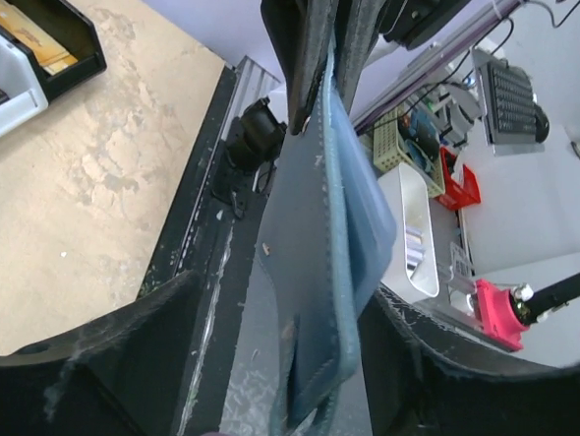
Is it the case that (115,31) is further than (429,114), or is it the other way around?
(429,114)

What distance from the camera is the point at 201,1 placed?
762 millimetres

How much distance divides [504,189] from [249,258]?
3054mm

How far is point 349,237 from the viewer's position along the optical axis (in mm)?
88

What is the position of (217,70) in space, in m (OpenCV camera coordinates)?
(-0.148, -0.303, 0.785)

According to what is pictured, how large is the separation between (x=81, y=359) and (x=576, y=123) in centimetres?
342.7

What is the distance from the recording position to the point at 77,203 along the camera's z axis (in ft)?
1.614

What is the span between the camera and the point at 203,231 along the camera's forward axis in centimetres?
58.9

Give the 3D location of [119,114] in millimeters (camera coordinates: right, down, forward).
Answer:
(-262, -158, 589)

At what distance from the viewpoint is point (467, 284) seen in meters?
0.998

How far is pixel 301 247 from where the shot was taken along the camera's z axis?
0.106 meters

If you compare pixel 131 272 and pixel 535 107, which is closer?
pixel 131 272

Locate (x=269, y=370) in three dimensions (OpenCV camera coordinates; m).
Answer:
(-0.029, 0.219, 0.551)

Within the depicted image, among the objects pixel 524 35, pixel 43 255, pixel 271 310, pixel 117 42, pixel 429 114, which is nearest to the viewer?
pixel 43 255

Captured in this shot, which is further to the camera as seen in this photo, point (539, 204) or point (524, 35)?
point (539, 204)

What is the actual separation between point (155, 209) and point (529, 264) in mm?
2782

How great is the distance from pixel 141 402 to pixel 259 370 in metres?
0.480

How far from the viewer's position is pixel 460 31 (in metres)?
0.724

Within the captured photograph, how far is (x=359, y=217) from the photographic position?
0.286 feet

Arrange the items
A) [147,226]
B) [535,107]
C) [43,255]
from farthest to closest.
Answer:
[535,107]
[147,226]
[43,255]

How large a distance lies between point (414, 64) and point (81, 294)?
74.8 centimetres

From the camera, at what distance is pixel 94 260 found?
0.475m

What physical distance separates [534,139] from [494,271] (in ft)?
7.421
